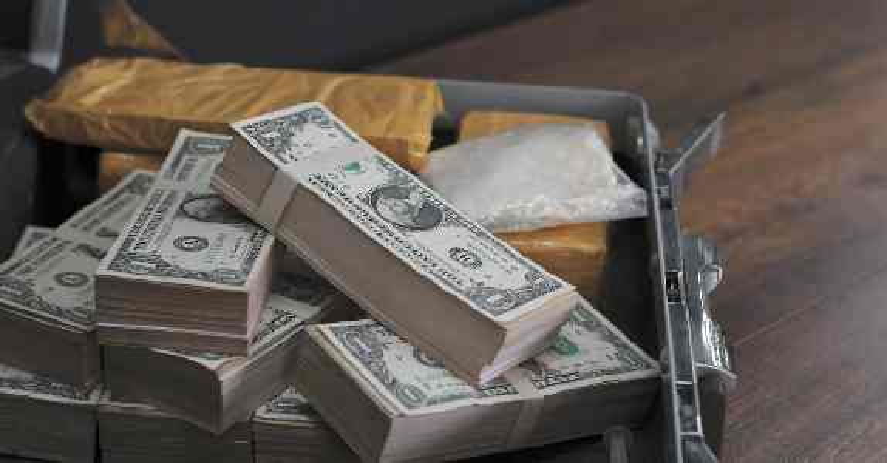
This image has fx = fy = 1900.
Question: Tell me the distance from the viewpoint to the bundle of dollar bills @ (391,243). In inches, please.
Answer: about 28.5 in

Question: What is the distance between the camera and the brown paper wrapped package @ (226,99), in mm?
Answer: about 860 mm

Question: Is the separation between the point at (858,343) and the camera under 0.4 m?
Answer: no

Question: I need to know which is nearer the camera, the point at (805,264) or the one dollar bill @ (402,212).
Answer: the one dollar bill @ (402,212)

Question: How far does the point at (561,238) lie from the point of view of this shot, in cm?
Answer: about 79.9 cm

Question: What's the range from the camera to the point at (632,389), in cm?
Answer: about 73.0 cm

